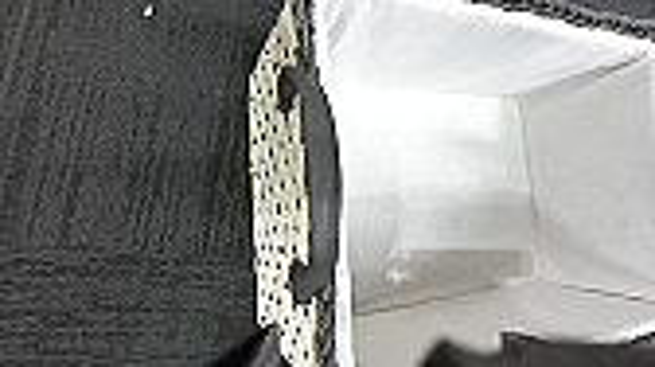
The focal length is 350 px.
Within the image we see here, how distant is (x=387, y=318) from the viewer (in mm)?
349

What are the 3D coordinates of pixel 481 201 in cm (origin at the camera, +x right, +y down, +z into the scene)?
(20.2, 1.0, 44.4)

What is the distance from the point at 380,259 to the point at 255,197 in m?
0.15

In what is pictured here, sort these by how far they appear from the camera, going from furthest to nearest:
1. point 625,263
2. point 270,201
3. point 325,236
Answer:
1. point 625,263
2. point 270,201
3. point 325,236

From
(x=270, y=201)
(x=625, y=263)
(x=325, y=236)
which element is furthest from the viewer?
(x=625, y=263)

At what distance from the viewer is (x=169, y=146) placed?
335mm

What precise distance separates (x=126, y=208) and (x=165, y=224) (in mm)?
36

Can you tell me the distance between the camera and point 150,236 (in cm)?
32.0

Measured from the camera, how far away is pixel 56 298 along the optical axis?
290 mm

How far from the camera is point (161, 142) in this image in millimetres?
333

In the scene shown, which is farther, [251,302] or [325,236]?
[251,302]

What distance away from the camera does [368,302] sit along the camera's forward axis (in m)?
0.38

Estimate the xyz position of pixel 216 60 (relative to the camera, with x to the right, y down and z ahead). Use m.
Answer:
(-0.110, -0.138, 0.362)

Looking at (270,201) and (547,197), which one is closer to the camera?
(270,201)

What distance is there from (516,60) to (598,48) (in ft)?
0.24

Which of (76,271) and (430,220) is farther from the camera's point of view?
(430,220)

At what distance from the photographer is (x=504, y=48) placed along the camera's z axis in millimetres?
323

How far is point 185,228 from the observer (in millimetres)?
332

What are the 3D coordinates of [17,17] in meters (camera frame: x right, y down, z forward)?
(-0.268, -0.154, 0.304)

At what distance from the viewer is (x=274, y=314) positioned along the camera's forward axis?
289mm

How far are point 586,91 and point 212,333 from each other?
0.48 meters

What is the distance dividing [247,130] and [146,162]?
0.333ft

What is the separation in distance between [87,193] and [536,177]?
0.51 m
